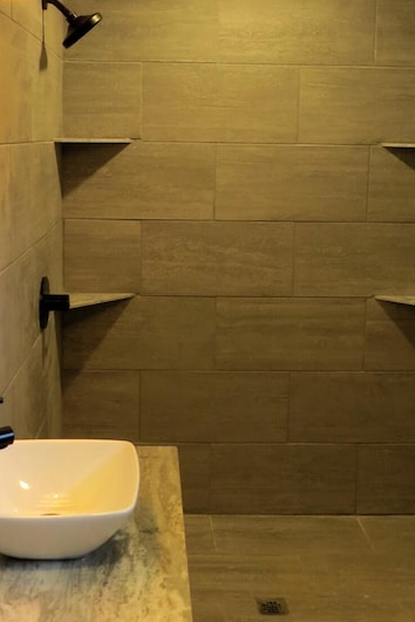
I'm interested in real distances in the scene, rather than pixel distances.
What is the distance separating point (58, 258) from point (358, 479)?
5.11ft

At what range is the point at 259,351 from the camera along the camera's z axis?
323 centimetres

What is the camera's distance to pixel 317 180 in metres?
3.11

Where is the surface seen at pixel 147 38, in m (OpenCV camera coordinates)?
(-0.23, -1.06, 2.94)

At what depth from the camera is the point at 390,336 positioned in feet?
10.7

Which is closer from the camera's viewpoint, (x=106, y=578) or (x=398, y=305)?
(x=106, y=578)

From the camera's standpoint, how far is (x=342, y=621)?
2.67 meters

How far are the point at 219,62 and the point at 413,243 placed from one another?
1.06m

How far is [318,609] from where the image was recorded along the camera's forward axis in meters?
2.73

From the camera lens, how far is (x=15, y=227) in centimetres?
208

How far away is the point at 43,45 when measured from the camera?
244cm

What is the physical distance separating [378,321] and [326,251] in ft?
1.19

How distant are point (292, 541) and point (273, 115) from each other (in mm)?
1676

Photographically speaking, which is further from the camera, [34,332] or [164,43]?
[164,43]

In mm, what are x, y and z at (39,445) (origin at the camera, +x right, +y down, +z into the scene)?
(-353, 280, 1652)

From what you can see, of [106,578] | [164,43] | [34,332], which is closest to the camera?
[106,578]

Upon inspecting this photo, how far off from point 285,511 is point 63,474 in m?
1.92

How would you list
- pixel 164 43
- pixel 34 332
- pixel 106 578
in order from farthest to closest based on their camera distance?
pixel 164 43 → pixel 34 332 → pixel 106 578

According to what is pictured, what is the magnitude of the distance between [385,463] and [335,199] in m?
1.13

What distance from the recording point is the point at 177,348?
10.5 feet

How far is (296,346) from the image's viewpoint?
10.6ft

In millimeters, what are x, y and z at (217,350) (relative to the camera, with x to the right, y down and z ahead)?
(39, 159, 3221)
